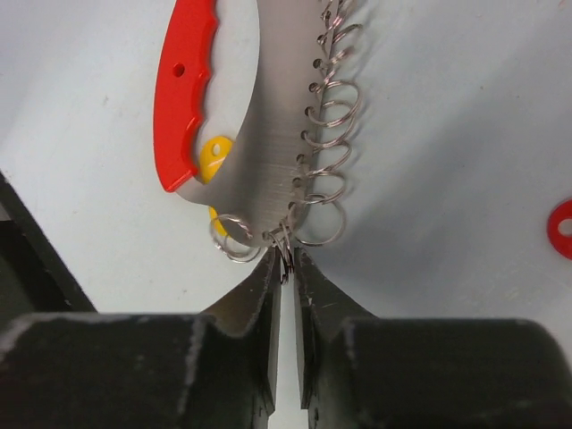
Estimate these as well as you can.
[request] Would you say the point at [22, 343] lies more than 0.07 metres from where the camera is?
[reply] No
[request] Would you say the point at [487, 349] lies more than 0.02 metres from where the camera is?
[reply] Yes
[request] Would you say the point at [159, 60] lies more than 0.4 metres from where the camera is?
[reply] No
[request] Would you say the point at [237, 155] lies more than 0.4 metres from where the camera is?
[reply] No
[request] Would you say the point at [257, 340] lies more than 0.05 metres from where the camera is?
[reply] Yes
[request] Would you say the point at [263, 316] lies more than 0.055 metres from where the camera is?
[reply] Yes
